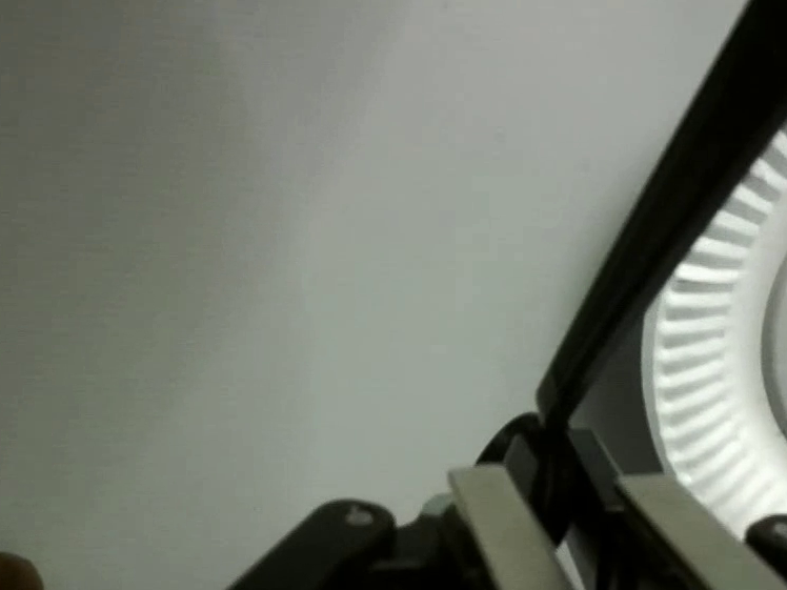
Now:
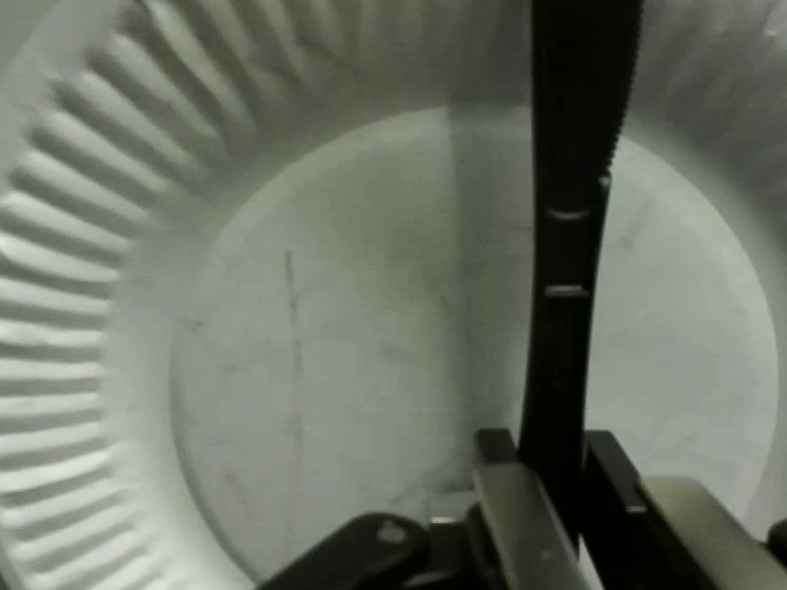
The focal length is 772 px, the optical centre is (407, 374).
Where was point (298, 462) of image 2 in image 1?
out of view
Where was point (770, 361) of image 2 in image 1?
out of view
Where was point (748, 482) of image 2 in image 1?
out of view
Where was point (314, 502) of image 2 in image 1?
out of view
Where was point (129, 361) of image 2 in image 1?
[781, 211]
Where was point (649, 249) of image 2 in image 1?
out of view
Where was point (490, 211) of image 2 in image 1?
out of view
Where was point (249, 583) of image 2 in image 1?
[769, 404]
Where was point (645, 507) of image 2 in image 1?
on the gripper
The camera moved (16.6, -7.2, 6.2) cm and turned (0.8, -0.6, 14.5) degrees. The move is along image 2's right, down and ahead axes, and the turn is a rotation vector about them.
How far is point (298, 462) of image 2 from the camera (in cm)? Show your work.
Match in image 1: out of view, so can't triangulate
Depth ~ 18.6 cm
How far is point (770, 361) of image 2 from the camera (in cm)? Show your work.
Match in image 1: out of view, so can't triangulate
Depth ~ 17.3 cm
